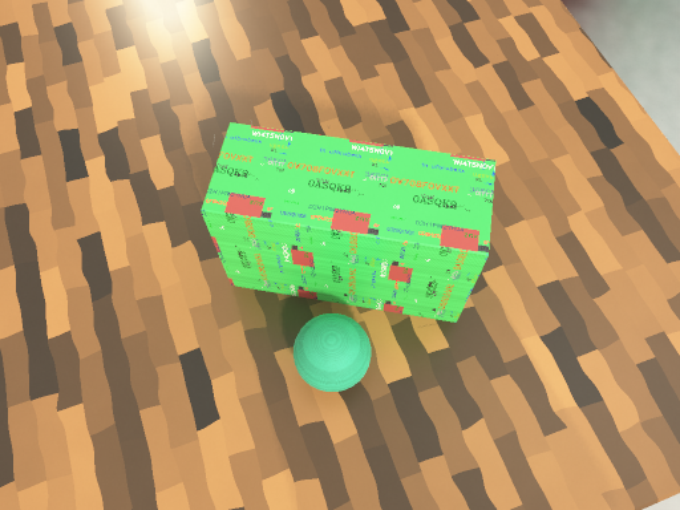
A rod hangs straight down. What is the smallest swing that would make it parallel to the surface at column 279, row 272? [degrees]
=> 0
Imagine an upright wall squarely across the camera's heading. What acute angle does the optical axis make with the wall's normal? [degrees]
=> 63
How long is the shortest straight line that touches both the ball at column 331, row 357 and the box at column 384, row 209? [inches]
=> 0.6
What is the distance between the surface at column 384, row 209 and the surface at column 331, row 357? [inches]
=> 3.2
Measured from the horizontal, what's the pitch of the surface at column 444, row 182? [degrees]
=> 0
